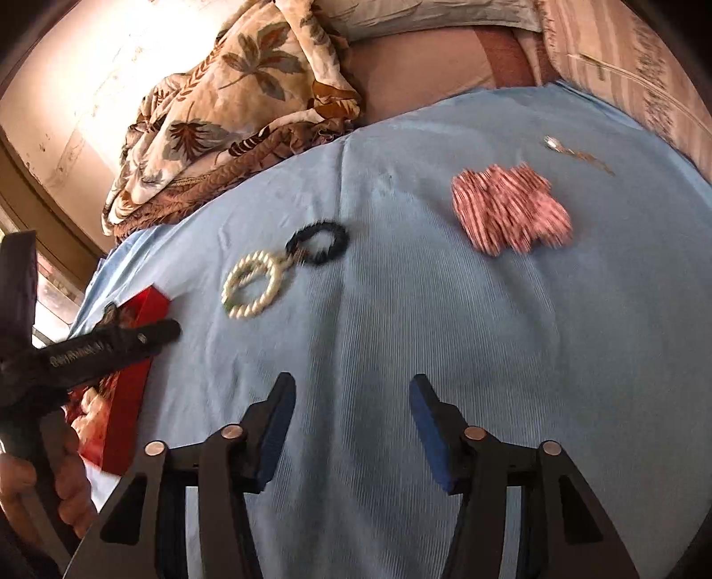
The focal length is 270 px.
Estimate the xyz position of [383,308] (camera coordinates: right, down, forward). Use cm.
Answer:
(2.0, 0.0, 17.2)

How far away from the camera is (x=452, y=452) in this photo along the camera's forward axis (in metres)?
0.069

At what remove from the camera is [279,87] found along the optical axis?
0.328 meters

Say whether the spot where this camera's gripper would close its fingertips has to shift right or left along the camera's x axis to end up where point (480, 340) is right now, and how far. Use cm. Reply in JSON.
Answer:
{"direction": "right", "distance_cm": 6.8}

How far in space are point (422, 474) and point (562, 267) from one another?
14.4 cm

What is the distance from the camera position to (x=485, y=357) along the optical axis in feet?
0.422

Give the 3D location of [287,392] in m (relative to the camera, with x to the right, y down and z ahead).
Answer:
(-0.026, 0.034, 0.105)

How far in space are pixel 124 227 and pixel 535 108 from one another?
3.248 ft

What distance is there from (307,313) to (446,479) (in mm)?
152

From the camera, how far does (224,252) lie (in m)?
0.302

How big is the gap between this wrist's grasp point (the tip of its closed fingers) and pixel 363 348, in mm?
36

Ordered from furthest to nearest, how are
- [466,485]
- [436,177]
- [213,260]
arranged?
[213,260], [436,177], [466,485]

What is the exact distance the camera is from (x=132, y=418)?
20.1 centimetres

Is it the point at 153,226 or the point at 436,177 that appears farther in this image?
the point at 153,226

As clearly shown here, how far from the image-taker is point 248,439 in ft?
0.245

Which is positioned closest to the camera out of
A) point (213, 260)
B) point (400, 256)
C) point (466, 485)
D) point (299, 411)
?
point (466, 485)

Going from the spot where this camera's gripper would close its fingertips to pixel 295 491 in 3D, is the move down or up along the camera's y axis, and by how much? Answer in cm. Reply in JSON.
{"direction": "down", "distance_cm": 6.5}

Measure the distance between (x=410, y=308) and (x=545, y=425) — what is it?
0.104m

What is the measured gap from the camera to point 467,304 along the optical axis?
0.488 feet

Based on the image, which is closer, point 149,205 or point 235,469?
point 235,469

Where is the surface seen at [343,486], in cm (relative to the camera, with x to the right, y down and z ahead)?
(-0.4, 9.1, 11.9)

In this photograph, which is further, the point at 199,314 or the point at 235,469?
the point at 199,314

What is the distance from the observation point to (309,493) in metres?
0.122

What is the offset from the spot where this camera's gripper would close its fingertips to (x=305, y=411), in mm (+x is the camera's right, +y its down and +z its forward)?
(-29, 25, 24)

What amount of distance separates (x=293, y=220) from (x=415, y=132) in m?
0.198

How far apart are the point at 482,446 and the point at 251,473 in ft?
0.220

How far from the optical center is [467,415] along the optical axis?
117mm
